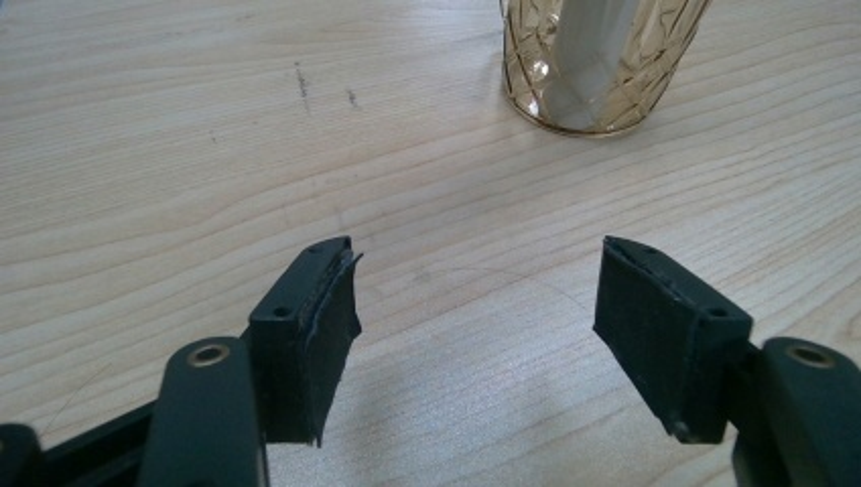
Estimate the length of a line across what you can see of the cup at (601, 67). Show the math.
Real size ≈ 6.6 cm
Endpoints: (504, 67), (675, 67)
Size in pixels = 675 - 504 = 171 px
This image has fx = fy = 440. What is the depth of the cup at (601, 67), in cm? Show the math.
Depth = focal length * real size / size in pixels = 440 * 6.6 / 171 = 17.0 cm
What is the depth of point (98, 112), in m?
0.20
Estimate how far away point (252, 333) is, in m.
0.07
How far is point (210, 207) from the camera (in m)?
0.17
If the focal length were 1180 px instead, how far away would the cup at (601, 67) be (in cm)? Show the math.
Depth = focal length * real size / size in pixels = 1180 * 6.6 / 171 = 45.5 cm
